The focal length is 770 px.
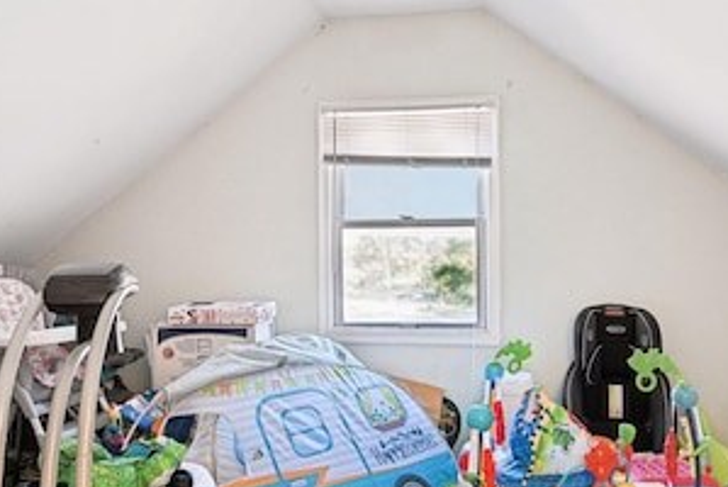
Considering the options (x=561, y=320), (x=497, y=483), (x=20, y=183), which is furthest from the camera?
(x=561, y=320)

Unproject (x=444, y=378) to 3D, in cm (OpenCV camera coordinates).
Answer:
(42, 69, 405)

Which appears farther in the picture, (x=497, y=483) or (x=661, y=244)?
(x=661, y=244)

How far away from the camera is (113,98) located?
319 cm

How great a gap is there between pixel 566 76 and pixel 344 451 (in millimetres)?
2148

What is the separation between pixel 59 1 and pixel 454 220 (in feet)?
7.64

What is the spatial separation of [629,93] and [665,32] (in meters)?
1.18

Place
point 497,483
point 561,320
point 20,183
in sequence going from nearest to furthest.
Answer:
1. point 497,483
2. point 20,183
3. point 561,320

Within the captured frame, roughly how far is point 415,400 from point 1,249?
2197mm

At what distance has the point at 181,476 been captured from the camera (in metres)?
2.14

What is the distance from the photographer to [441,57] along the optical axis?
404cm

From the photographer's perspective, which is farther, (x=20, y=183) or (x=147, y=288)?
(x=147, y=288)

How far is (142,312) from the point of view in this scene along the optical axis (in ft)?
14.0

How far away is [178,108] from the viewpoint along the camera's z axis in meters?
3.77

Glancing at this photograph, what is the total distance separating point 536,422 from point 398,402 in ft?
2.39

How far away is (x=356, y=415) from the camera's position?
11.2 ft

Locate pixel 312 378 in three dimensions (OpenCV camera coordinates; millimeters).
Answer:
(-228, 600, 3506)

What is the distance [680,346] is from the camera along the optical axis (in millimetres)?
3831

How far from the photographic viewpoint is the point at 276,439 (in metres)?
3.17

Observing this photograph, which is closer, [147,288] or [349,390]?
[349,390]

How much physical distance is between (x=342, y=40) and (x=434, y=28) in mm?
504

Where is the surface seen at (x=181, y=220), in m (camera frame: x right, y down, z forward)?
(-1.00, -0.13, 4.26)

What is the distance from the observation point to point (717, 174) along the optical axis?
12.4 ft
